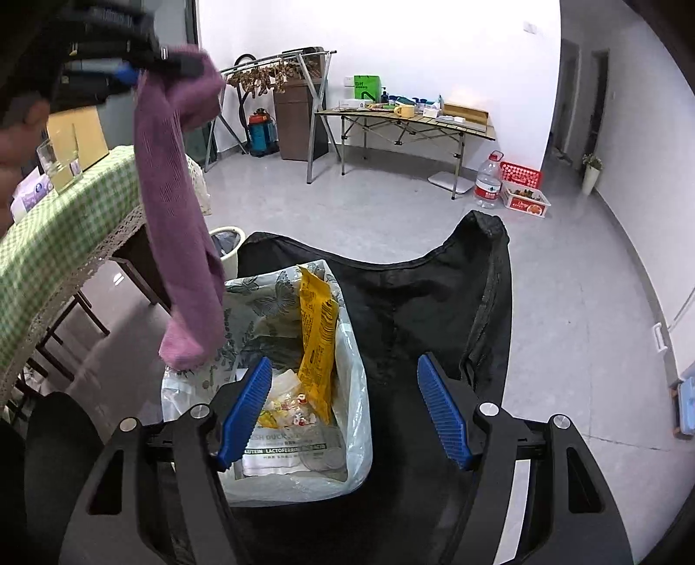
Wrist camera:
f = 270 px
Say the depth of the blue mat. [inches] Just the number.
Blue mat not found

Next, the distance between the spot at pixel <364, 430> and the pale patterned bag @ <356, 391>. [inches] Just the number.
1.4

